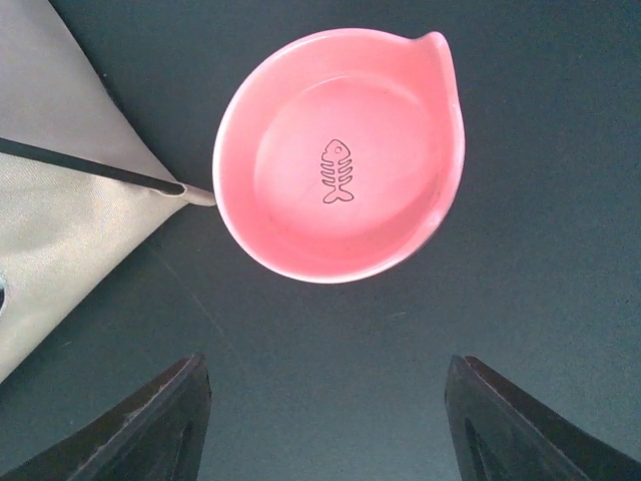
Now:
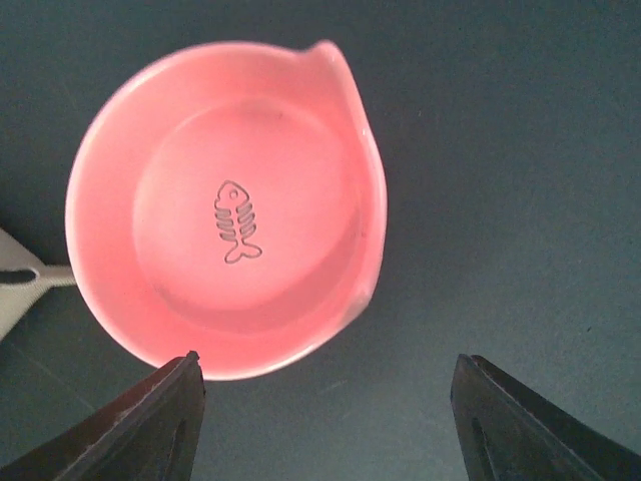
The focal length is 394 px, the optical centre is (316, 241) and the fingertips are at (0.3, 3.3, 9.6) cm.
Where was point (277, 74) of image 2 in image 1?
[390, 57]
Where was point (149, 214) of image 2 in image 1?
[269, 158]
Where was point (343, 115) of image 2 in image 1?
[438, 93]
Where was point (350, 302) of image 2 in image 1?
[417, 232]
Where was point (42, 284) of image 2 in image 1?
[185, 198]
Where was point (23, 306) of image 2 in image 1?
[167, 214]
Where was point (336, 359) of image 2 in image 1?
[399, 293]
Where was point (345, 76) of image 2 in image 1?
[446, 60]
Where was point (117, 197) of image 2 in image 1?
[248, 141]
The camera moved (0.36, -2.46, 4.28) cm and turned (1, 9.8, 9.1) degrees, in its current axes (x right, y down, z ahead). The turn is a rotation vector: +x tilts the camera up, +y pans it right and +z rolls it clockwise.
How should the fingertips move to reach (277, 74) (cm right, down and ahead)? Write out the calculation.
In image 1: (390, 57)
Lens distortion: small
With the camera's turn undone = (390, 57) rotated by (-1, -9.8, -9.1) degrees = (293, 63)
Parallax in x = 293 - 277 = 16 px
Pixels from centre = 293 - 316 = -23 px
Depth = (focal length * move right - pixels from centre * move ahead) / parallax = (394 * 0.36 - (-23) * 4.28) / 16 = (141.84 - (-98.44)) / 16 = 240.28 / 16 = 15.0 cm
Right of the camera = (x - centre x) * depth / focal length = (277 - 316) * 15.0 / 394 = -1.5 cm
Down from the camera = (y - centre y) * depth / focal length = (74 - 241) * 15.0 / 394 = -6.4 cm
From the fingertips = (right, down, depth) - fingertips = (-1.5, -6.4, 15.0) - (0.3, 3.3, 9.6) = (-1.8, -9.7, 5.4) cm
If I closed now, would that point be between the fingertips? no
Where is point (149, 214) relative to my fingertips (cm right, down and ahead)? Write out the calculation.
In image 1: (269, 158)
Lens distortion: small
With the camera's turn undone = (269, 158) rotated by (-1, -9.8, -9.1) degrees = (186, 176)
Parallax in y = 176 - 214 = -38 px
Pixels from centre = 176 - 241 = -65 px
Depth = (focal length * move down - pixels from centre * move ahead) / parallax = (394 * (-2.46) - (-65) * 4.28) / (-38) = (-969.24 - (-278.2)) / (-38) = -691.04 / (-38) = 18.2 cm
Right of the camera = (x - centre x) * depth / focal length = (149 - 316) * 18.2 / 394 = -7.7 cm
Down from the camera = (y - centre y) * depth / focal length = (214 - 241) * 18.2 / 394 = -1.2 cm
From the fingertips = (right, down, depth) - fingertips = (-7.7, -1.2, 18.2) - (0.3, 3.3, 9.6) = (-8.0, -4.5, 8.6) cm
If I closed now, would that point be between the fingertips? no
